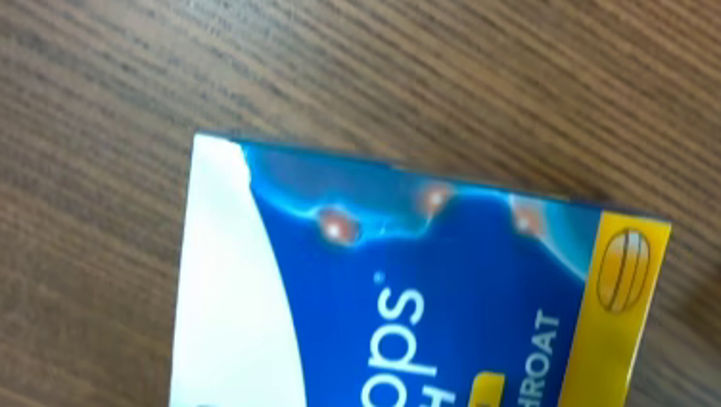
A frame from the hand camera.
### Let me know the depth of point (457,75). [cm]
12.6 centimetres

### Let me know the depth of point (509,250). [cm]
10.1 centimetres

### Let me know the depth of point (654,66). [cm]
12.2 centimetres

